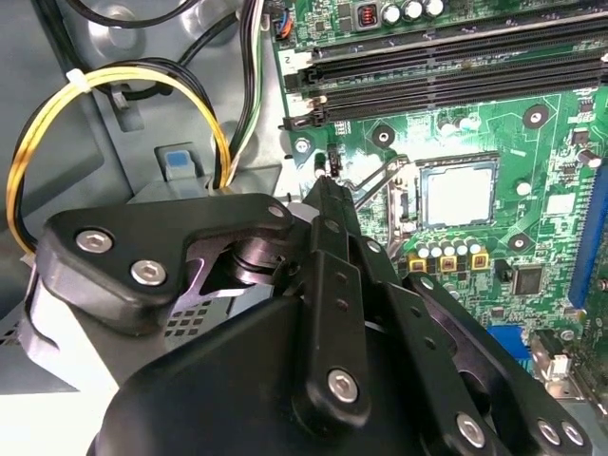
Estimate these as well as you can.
Which side of centre would the dark socket appear on in a copy of this photo wrongly mirrored left-to-right once, right or left?
A: right
B: left
B: left
If the right half of the photo were blacked out, could you still see the cpu?
A: yes
B: no
B: no
